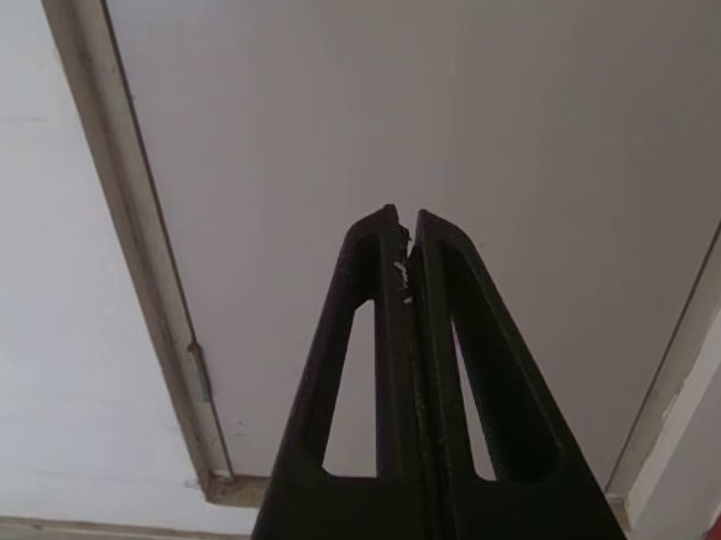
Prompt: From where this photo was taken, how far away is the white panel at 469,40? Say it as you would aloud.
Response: fifty-eight centimetres

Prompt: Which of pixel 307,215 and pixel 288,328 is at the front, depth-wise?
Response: pixel 307,215

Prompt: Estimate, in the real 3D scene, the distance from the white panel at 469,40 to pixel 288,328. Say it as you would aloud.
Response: thirty-seven centimetres

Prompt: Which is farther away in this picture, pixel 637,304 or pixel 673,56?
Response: pixel 637,304

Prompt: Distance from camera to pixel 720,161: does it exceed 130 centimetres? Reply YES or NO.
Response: NO

